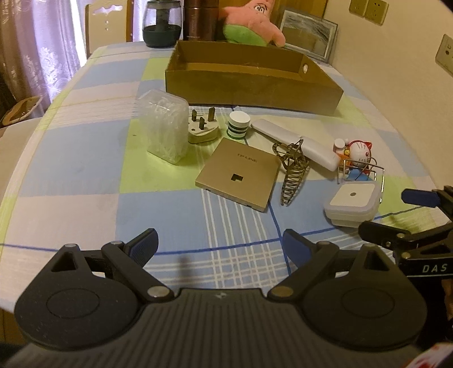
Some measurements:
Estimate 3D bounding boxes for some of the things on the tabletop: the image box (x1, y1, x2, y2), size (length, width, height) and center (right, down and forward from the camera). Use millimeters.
metal hair clip: [272, 139, 309, 205], [61, 52, 35], [85, -15, 252] mm

